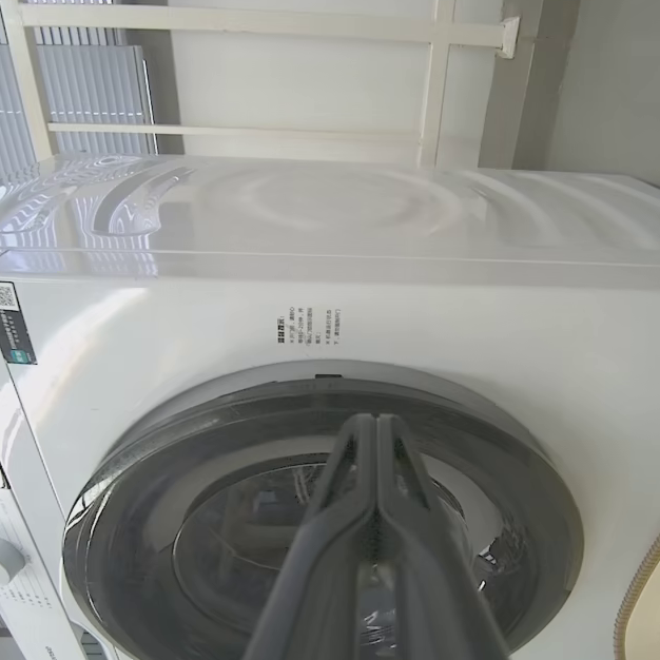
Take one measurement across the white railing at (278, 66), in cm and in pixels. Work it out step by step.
True size ≈ 76.0 cm
Edges: (14, 66), (446, 66)
Size in pixels = 446 − 14 = 432 px
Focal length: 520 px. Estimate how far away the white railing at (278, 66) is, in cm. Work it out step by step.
Depth = focal length × true size / size in pixels = 520 × 76.0 / 432 = 91.5 cm
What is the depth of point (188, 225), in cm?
42.6
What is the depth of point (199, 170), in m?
0.576
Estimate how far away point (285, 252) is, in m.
0.387
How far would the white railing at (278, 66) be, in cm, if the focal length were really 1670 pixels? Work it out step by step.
Depth = focal length × true size / size in pixels = 1670 × 76.0 / 432 = 293.8 cm
